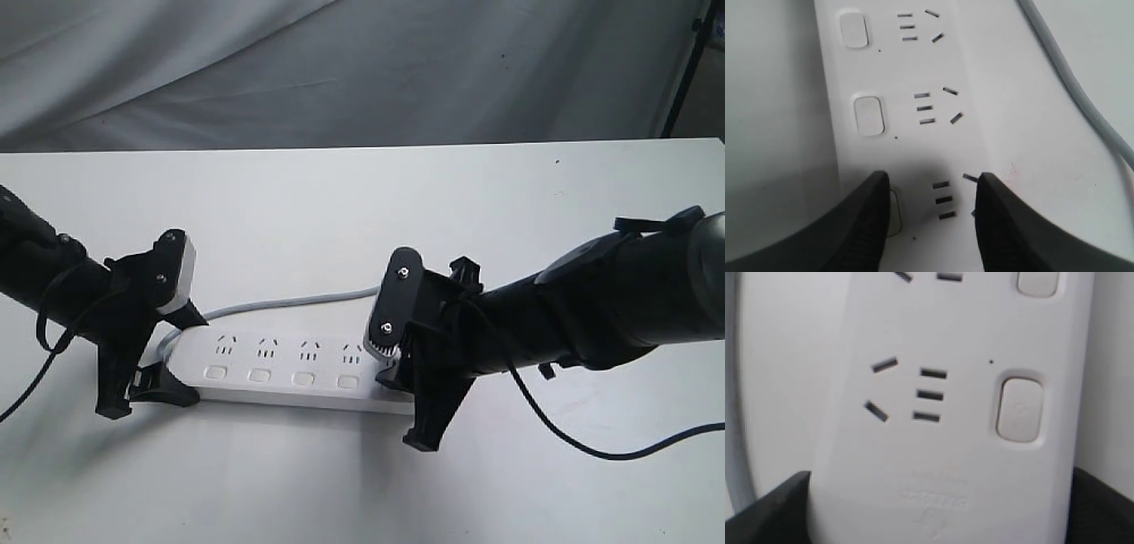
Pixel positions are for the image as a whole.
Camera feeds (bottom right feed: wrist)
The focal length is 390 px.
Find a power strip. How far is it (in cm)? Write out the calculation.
Position in the image: (943, 451)
Endpoints: (837, 395), (1077, 421)
Size in pixels = sqrt((1077 - 837)**2 + (421 - 395)**2) = 241 px
Actual size ~ 6.6 cm
Distance from the camera = focal length * actual size / size in pixels = 390 * 6.6 / 241 = 10.7 cm
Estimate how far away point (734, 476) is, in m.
0.143
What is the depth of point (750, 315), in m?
0.153
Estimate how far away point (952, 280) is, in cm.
11.3
